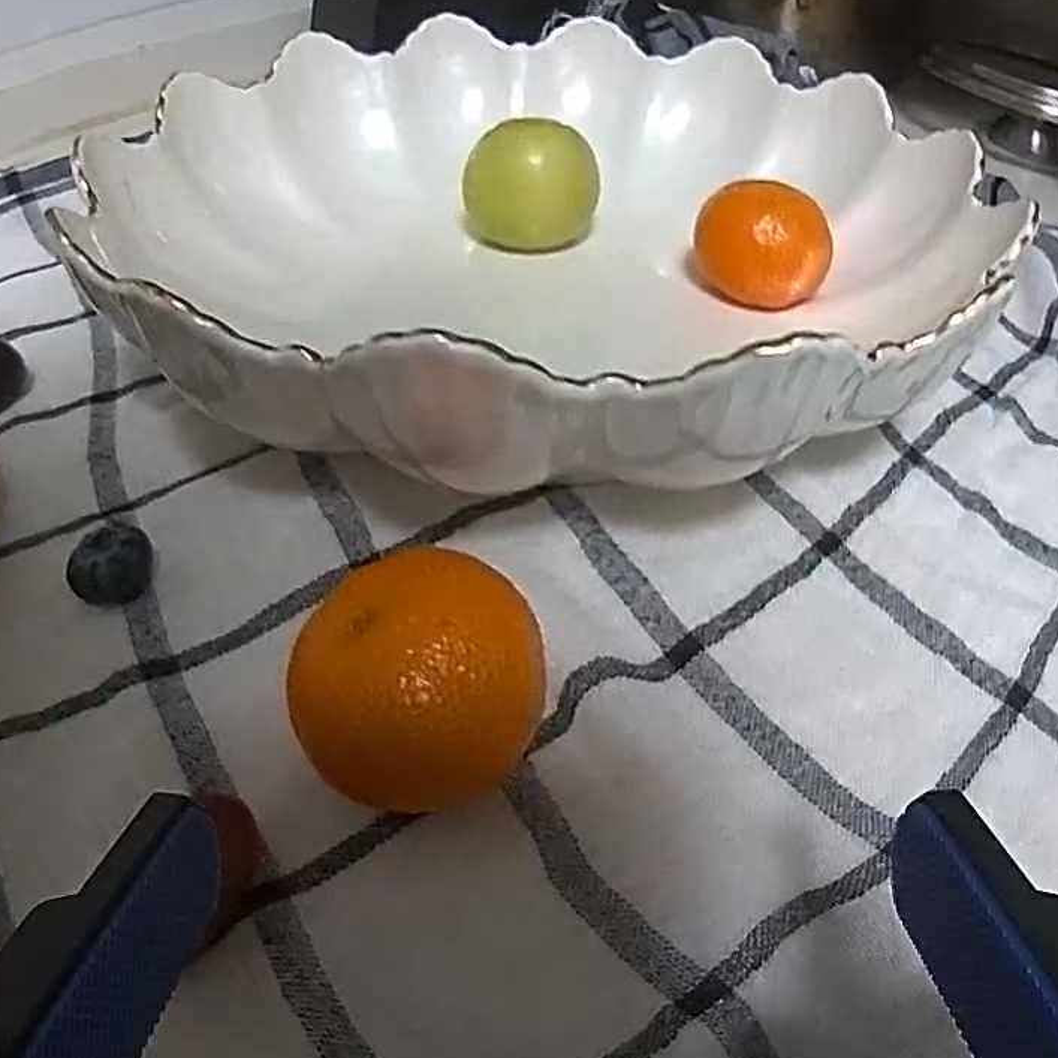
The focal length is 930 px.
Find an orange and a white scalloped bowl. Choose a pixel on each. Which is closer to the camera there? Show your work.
Orange: at (419, 684), depth ≈ 14.4 cm
White scalloped bowl: at (279, 244), depth ≈ 30.5 cm
Compare the depths: 14.4 < 30.5
Closer: orange
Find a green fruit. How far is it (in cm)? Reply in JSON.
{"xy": [527, 171], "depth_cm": 29.1}
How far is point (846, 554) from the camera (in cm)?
21.9
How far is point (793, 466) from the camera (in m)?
0.24
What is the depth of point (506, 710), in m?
0.15
